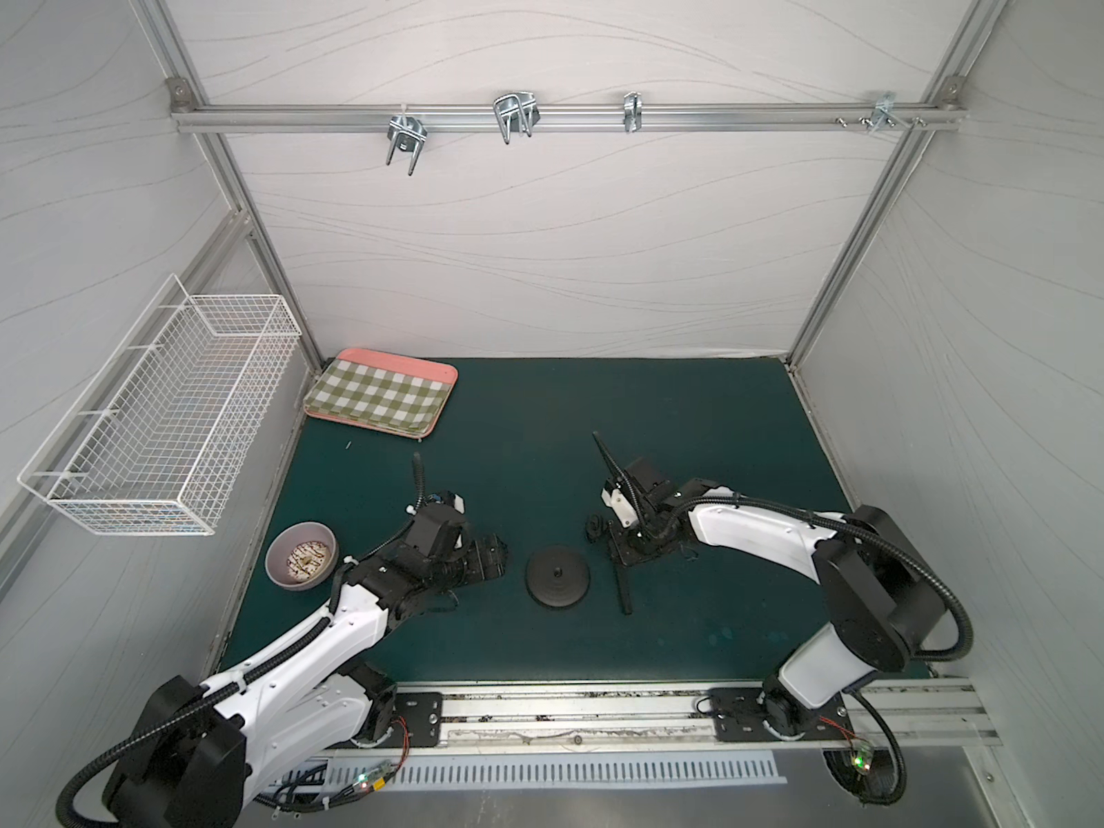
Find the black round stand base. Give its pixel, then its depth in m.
(553, 577), 0.882 m
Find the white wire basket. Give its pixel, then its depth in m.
(161, 433), 0.702 m
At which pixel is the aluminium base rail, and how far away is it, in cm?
(469, 724), 76.5 cm
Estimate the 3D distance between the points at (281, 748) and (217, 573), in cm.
48.4
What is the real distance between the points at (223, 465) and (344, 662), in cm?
28.1
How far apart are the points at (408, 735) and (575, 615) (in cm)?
30.5
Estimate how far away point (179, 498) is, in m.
0.545
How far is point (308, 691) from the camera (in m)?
0.496
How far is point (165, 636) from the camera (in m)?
0.759
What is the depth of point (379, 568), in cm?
61.5
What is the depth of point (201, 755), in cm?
39.5
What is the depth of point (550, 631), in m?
0.856
